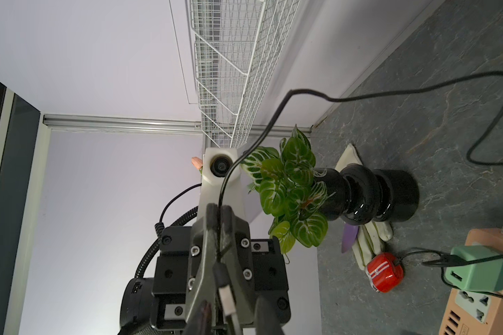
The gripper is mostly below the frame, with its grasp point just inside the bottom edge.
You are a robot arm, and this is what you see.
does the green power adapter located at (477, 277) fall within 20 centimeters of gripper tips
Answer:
No
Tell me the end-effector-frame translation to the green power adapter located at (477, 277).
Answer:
Right 25.7 centimeters, down 10.7 centimeters, forward 11.8 centimeters
